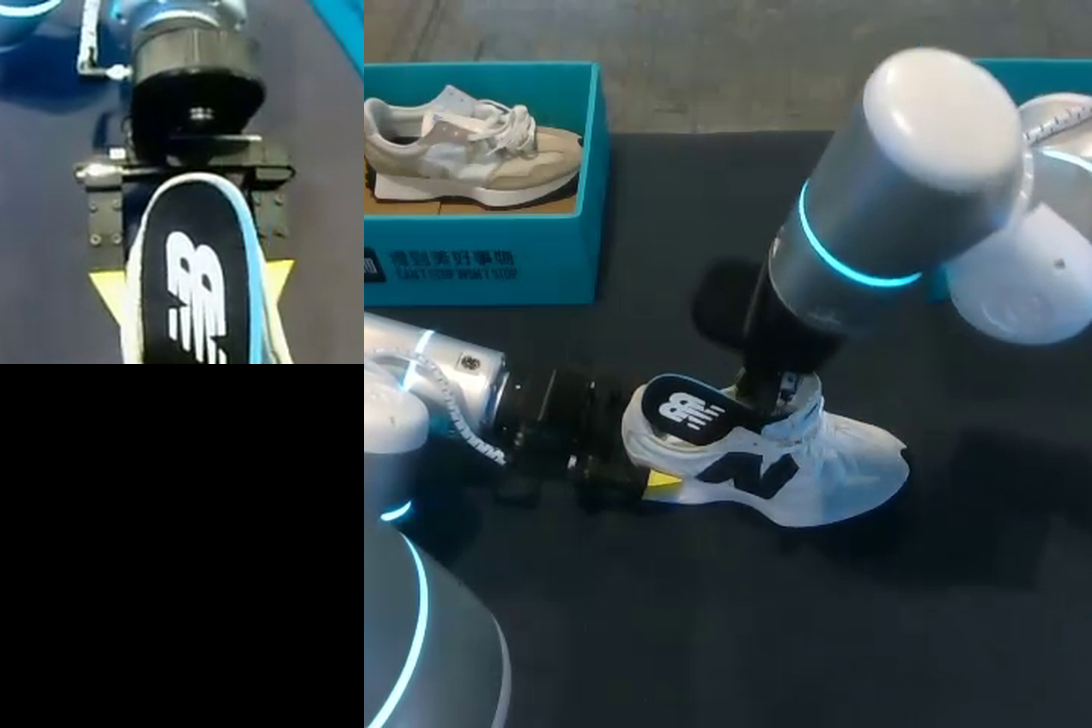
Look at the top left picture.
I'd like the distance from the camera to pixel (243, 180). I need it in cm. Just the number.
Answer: 24.4
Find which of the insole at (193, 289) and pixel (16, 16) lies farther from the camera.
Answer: pixel (16, 16)
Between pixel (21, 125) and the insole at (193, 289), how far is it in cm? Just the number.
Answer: 26.0
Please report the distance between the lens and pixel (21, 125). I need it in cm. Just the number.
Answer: 33.8
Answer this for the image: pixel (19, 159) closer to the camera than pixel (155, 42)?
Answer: No
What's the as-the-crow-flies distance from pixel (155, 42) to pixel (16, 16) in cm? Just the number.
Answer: 16.8
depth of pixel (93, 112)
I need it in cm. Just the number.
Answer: 34.5
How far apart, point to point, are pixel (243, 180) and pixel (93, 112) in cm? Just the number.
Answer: 16.7
